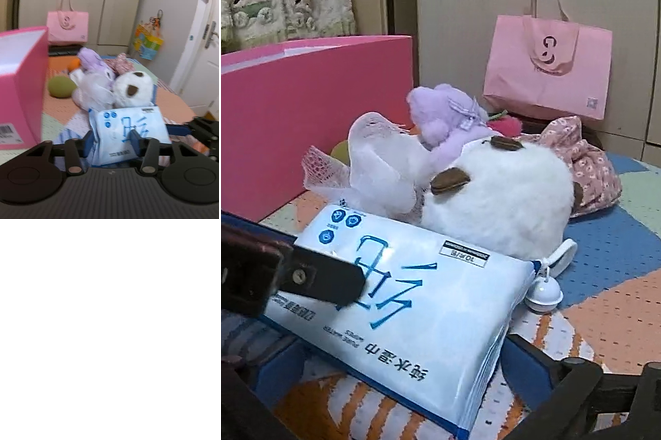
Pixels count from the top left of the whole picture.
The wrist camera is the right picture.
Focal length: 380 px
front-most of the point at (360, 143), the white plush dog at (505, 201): The white plush dog at (505, 201).
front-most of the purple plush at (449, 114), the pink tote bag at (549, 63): The purple plush.
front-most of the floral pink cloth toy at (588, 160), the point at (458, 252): The point at (458, 252).
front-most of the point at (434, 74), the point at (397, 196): The point at (397, 196).
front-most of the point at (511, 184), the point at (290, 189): The point at (511, 184).
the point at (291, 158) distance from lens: 27 cm.
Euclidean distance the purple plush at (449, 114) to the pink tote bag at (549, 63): 76 cm.
